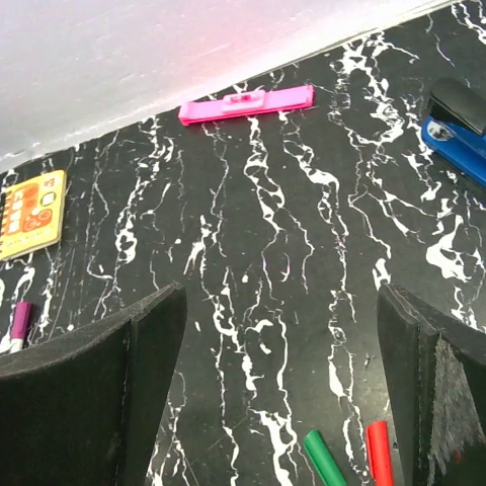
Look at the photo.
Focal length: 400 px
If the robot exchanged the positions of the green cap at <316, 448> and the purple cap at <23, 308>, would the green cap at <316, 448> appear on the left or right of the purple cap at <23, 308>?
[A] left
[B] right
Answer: A
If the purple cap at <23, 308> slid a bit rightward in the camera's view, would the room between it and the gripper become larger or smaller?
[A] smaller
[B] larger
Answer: A
